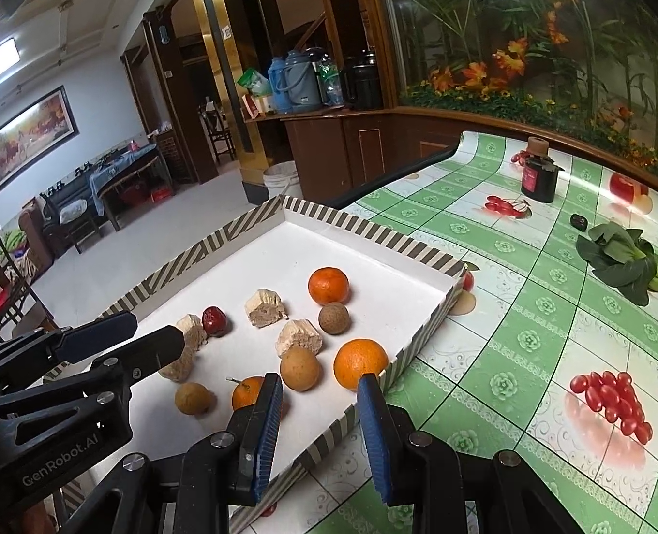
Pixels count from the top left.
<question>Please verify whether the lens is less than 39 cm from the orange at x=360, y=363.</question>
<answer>yes</answer>
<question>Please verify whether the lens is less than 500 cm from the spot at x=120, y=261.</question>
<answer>yes</answer>
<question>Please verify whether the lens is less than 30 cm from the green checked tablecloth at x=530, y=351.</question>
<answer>yes</answer>
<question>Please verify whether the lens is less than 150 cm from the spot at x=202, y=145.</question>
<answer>no</answer>
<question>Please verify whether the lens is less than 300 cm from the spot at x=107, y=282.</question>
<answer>yes</answer>
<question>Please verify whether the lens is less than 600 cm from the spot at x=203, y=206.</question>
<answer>yes</answer>
